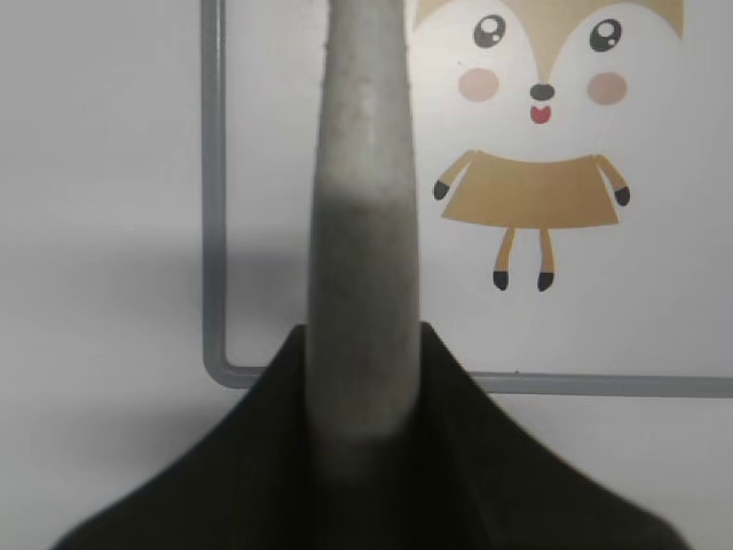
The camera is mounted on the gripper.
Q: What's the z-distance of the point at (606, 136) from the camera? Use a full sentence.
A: In camera coordinates, the point at (606, 136) has a depth of 19.3 cm.
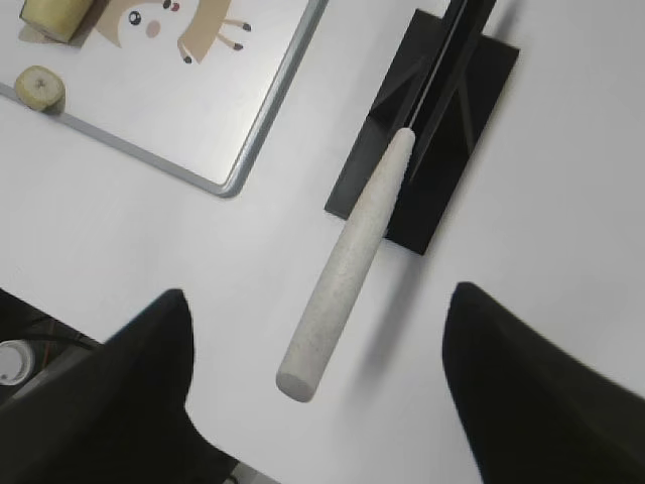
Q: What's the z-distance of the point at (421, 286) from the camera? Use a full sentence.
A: In camera coordinates, the point at (421, 286) has a depth of 35.0 cm.
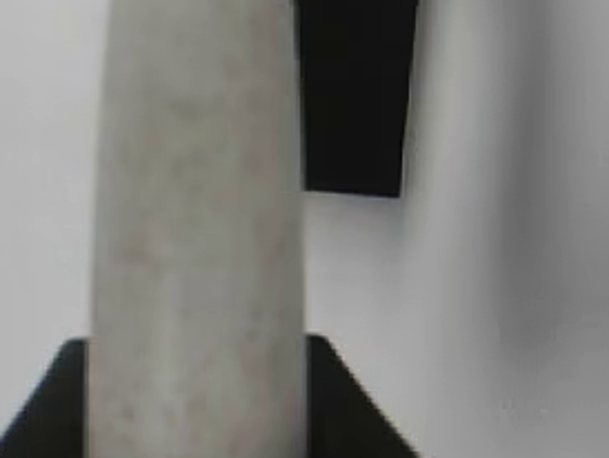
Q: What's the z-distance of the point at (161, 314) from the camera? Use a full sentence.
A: In camera coordinates, the point at (161, 314) has a depth of 8.8 cm.
